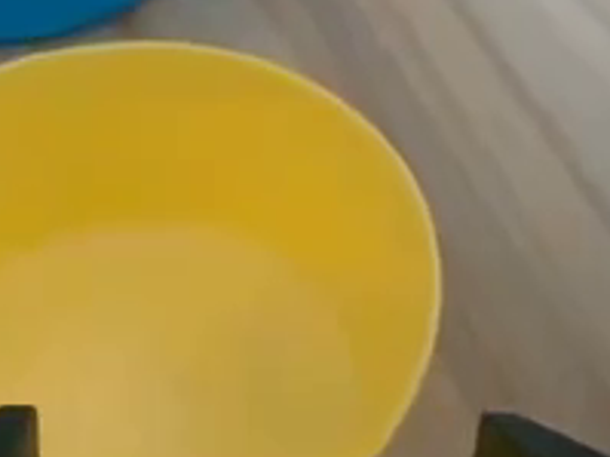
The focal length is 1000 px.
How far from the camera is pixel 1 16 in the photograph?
267 mm

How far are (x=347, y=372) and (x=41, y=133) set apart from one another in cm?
8.2

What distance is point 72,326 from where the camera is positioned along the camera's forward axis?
211mm

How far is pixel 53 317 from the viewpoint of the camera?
21.2 cm

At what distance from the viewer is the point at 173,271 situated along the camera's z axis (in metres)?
0.218

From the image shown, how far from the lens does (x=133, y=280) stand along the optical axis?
21.7cm

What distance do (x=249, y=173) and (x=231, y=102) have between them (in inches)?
0.62

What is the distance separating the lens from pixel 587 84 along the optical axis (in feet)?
0.873

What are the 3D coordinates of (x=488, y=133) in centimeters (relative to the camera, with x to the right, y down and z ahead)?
(4.4, -2.3, 25.6)

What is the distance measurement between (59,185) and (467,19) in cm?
12.9

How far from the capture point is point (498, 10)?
286mm

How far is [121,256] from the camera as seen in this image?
0.723ft

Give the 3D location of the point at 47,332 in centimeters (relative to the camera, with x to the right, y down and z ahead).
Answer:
(-5.6, 2.3, 20.9)

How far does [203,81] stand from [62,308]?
0.190 ft

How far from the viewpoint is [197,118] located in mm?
210

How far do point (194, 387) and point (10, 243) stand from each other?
0.054 metres

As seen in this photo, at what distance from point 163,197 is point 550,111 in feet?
0.336

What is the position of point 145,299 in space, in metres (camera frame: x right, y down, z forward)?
(-0.035, 0.015, 0.214)
